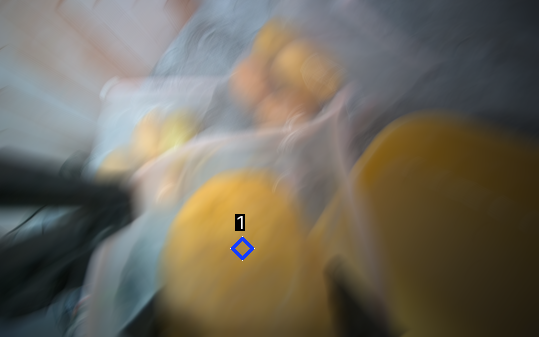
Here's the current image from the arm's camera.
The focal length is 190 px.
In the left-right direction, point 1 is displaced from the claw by 0.6 cm left.
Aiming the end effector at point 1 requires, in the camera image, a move up.
